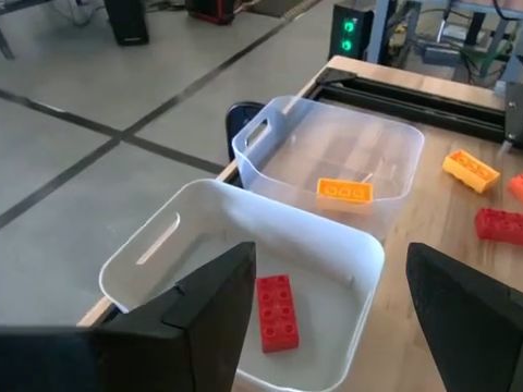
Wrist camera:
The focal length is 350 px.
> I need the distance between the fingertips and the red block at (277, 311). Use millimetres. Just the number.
210
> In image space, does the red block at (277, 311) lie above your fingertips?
no
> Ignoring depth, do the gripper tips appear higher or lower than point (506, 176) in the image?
lower
